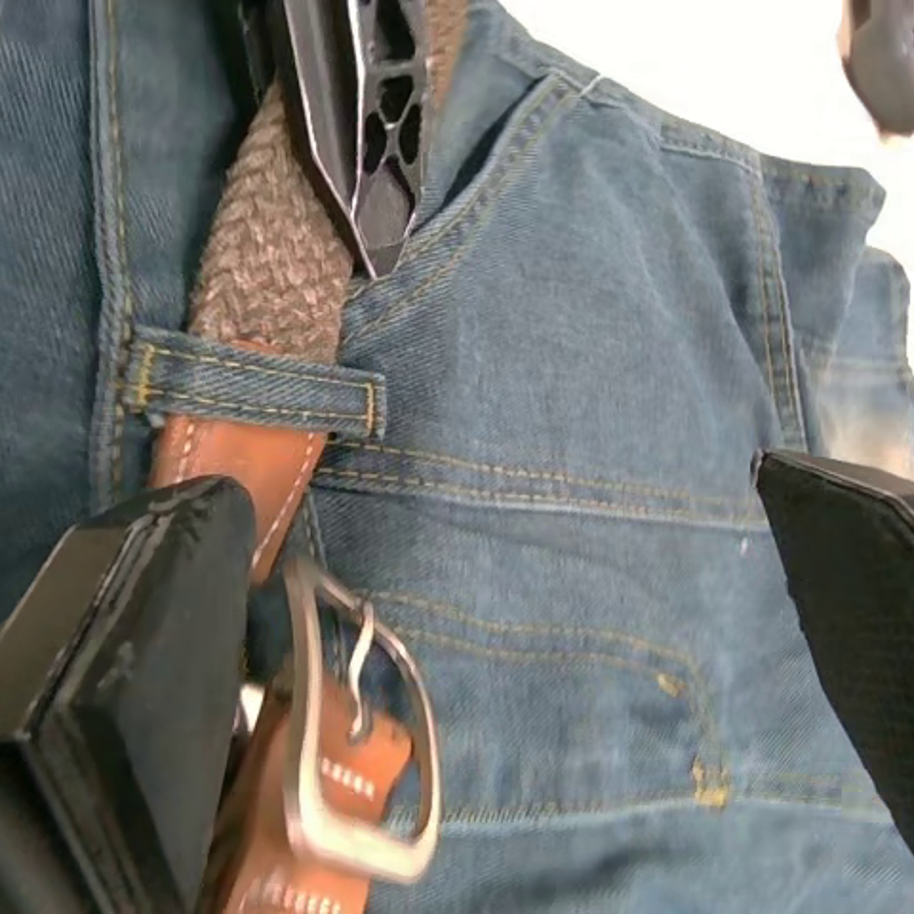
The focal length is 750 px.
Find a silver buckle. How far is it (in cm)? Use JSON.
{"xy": [358, 846], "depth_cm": 9.9}
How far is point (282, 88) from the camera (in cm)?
13.4
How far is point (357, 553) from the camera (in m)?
0.143
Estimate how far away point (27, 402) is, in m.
0.113
